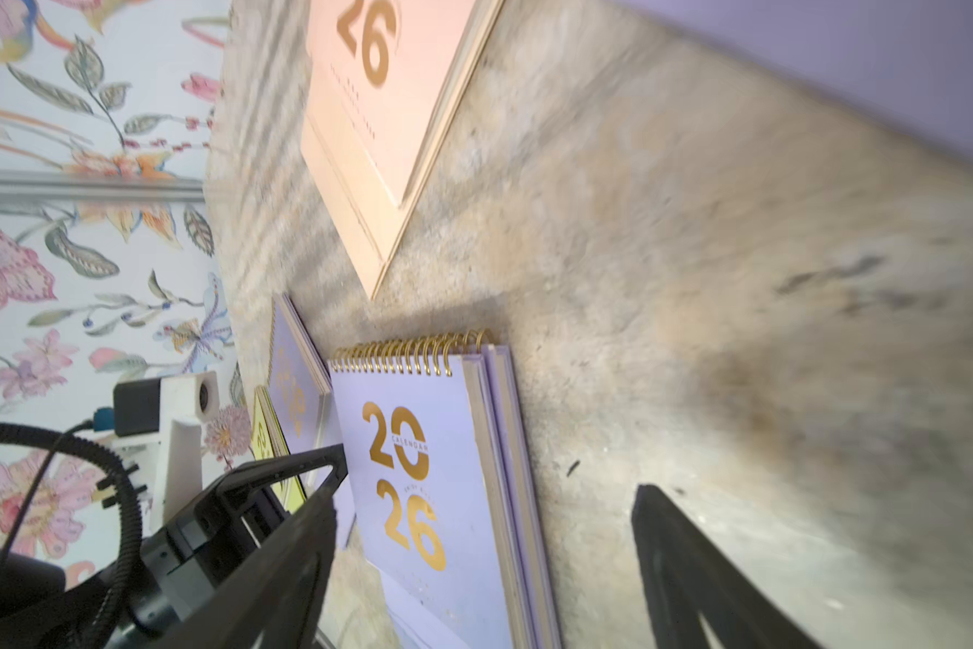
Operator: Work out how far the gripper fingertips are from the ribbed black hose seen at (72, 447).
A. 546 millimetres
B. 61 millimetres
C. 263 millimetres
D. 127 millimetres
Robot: C
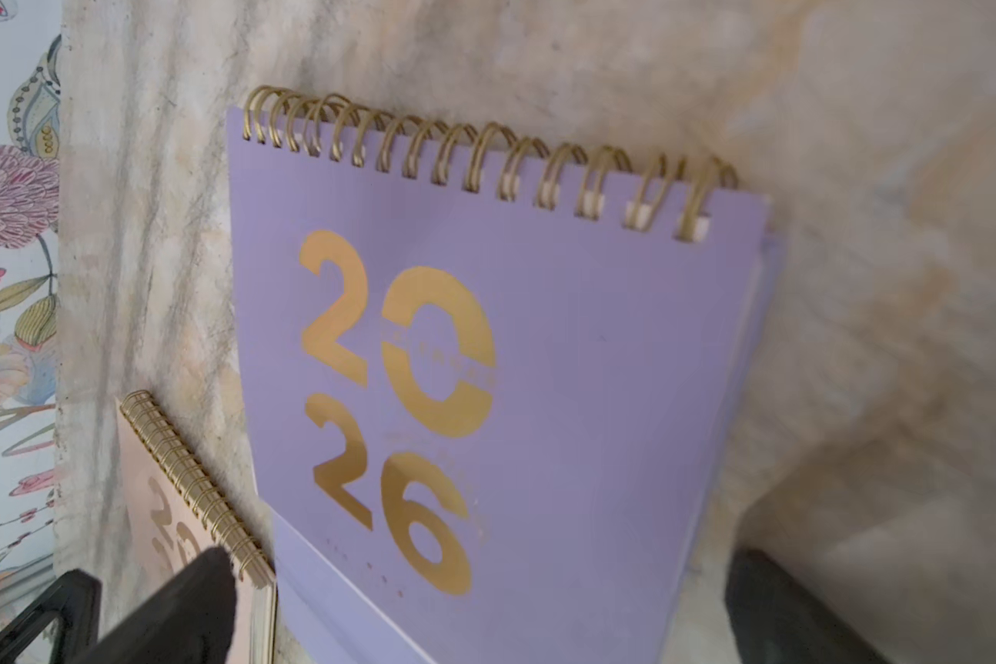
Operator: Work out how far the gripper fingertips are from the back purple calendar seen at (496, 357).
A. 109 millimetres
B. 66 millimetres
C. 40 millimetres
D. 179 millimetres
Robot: C
